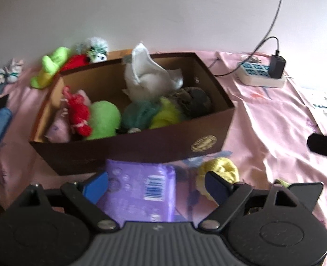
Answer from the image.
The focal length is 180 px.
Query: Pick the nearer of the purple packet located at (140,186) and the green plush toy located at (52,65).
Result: purple packet
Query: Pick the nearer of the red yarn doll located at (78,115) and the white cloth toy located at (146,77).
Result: red yarn doll
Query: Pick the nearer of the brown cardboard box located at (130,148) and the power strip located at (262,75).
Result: brown cardboard box
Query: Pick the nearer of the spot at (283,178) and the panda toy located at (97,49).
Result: spot at (283,178)
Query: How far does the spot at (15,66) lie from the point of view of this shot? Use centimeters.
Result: 53.4
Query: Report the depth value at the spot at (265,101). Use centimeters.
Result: 41.3
